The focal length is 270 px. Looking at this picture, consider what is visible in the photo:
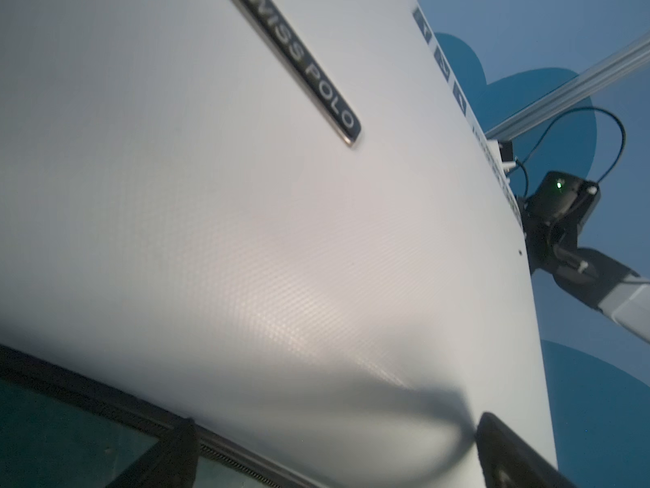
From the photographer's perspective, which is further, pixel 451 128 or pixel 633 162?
pixel 633 162

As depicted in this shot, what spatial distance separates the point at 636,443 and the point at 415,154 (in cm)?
76.5

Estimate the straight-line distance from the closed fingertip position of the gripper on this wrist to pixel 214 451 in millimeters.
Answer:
41

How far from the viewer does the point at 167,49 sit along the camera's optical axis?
0.066 meters

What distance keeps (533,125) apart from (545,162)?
3.26 inches

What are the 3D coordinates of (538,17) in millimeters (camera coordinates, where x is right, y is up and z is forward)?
(344, 339, 440)

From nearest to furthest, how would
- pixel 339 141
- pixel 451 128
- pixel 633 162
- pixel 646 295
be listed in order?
1. pixel 339 141
2. pixel 451 128
3. pixel 646 295
4. pixel 633 162

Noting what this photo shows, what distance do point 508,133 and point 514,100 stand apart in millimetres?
70

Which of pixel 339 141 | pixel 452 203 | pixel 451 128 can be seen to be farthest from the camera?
pixel 451 128

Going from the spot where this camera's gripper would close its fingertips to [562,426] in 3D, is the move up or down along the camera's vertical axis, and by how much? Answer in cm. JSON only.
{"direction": "down", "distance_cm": 31.2}

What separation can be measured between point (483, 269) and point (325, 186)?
11.1 centimetres

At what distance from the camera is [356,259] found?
80 mm

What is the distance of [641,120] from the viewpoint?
49.4cm

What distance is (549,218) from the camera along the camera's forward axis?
352 mm

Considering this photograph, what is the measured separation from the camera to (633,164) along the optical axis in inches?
19.61

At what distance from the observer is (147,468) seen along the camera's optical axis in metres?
0.067

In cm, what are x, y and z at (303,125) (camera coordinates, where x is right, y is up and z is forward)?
(-0.6, 3.1, 7.8)

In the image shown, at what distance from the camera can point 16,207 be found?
0.187 feet

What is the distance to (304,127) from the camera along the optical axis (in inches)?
3.09

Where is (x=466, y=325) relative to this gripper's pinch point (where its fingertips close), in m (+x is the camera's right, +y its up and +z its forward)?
(0.058, 0.023, 0.023)

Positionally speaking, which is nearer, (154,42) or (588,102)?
(154,42)

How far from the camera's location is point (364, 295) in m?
0.079

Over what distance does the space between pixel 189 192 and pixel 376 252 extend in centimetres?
5.3

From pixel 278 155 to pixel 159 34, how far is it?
3.4 cm

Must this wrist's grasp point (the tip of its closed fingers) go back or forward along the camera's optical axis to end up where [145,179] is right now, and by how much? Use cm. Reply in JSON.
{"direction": "back", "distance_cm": 3.0}

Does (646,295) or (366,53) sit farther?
(646,295)

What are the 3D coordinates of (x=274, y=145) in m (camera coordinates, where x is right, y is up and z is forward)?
(-0.013, 0.023, 0.073)
